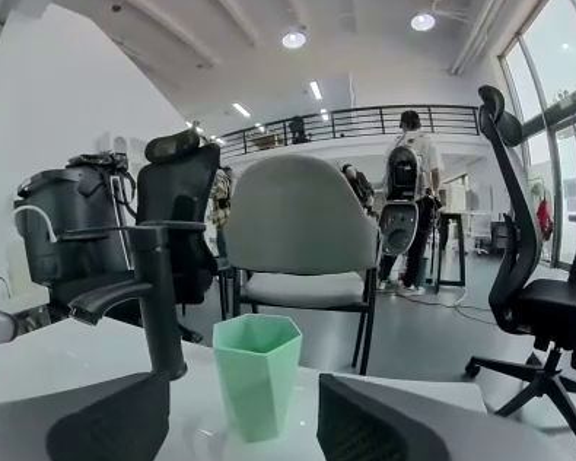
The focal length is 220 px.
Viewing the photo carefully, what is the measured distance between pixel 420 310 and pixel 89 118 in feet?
12.52

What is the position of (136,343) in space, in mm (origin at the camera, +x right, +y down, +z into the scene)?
(-223, 166, 250)

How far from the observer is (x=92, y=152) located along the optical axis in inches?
73.23

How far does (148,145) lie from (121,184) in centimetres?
31.6

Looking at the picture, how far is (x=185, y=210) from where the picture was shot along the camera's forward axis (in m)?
0.88

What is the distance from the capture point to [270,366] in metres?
0.12

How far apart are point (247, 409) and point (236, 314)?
2.099 ft

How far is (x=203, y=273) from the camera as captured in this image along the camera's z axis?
2.473 ft

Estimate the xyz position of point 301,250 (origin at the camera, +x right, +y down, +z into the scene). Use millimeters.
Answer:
(32, 47, 536)

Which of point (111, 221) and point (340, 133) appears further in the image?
point (340, 133)

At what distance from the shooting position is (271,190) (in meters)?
0.50

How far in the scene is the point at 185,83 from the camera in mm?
5214

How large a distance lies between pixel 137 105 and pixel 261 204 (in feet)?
10.74

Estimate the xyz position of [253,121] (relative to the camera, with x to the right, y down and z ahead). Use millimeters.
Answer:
(-871, -3000, 5817)

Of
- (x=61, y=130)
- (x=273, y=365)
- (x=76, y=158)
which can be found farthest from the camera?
(x=61, y=130)

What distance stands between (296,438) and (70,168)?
1.44m

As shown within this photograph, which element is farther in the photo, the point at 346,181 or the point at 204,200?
the point at 204,200

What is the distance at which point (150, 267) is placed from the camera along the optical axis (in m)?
0.19

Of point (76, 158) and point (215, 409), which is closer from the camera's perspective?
point (215, 409)

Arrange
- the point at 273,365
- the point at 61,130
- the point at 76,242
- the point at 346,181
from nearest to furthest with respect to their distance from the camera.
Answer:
the point at 273,365
the point at 346,181
the point at 76,242
the point at 61,130

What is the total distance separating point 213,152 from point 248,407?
3.162 ft

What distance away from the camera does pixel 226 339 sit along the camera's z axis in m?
0.15

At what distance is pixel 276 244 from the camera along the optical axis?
1.785 ft
